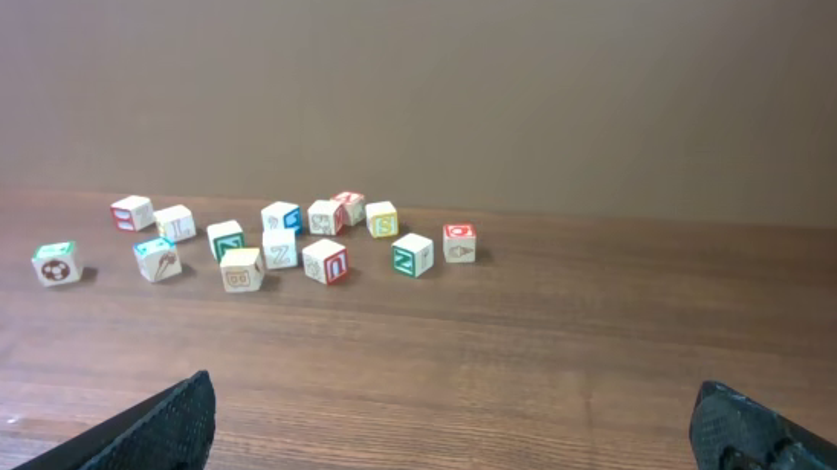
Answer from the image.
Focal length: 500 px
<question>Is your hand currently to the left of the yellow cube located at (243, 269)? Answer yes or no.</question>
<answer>No</answer>
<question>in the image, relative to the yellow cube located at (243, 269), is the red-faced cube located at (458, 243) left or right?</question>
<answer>right</answer>
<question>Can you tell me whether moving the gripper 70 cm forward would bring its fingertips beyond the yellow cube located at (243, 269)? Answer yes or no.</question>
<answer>Yes</answer>
